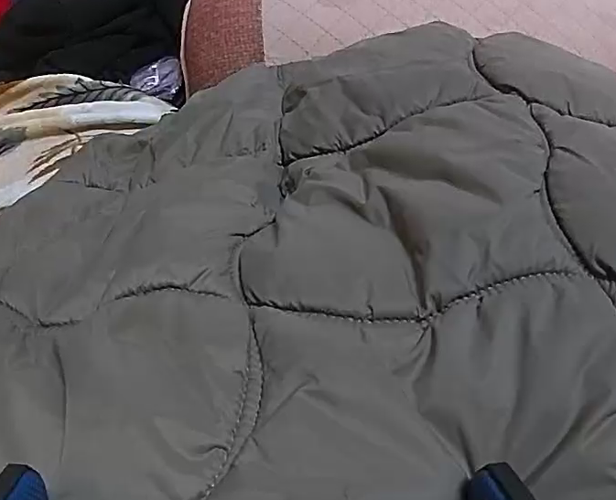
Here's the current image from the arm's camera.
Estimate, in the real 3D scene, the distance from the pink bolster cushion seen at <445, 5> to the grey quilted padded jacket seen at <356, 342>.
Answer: 58.4 centimeters
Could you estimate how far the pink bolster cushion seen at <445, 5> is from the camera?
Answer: 59.9 centimeters
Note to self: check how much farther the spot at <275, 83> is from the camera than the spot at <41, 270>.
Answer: 8.9 centimeters
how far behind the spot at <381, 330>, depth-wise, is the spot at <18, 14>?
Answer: 58.4 centimeters
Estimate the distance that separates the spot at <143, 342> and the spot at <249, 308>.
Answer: 2.8 centimeters
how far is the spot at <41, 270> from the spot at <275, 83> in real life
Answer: 14.4 centimeters
